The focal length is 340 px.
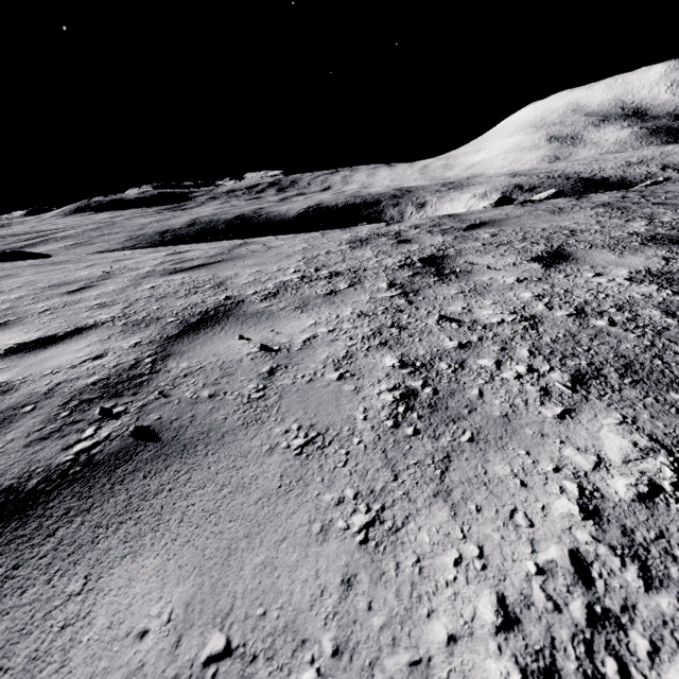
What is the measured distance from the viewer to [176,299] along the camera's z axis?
3.14 meters

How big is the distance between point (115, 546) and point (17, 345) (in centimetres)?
240

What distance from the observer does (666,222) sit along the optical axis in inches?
152

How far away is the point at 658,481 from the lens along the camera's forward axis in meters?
0.89

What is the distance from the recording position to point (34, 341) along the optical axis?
2504 millimetres

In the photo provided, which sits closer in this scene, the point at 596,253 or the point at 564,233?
the point at 596,253

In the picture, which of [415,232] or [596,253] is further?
[415,232]

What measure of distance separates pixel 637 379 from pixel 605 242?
2.72m

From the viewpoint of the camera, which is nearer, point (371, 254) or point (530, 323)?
point (530, 323)

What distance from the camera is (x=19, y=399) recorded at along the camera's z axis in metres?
1.69

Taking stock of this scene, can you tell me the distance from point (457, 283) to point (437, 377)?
1.40 meters

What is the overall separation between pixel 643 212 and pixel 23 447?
6.65 metres

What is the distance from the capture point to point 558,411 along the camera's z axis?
117 cm

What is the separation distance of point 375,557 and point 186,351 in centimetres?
163

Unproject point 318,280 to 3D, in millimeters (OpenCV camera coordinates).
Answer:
(-195, -554, 3193)

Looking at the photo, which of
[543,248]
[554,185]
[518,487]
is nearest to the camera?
[518,487]

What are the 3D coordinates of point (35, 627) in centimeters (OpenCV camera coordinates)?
(-66, 62, 73)

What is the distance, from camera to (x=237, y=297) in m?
2.97

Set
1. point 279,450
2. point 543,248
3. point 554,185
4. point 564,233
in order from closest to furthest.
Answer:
point 279,450 → point 543,248 → point 564,233 → point 554,185

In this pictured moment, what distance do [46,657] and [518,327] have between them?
80.1 inches

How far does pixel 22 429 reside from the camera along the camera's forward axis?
1.45 meters

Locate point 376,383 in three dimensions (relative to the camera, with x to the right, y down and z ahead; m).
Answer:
(0.16, 0.19, 1.46)

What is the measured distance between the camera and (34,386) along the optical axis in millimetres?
1807
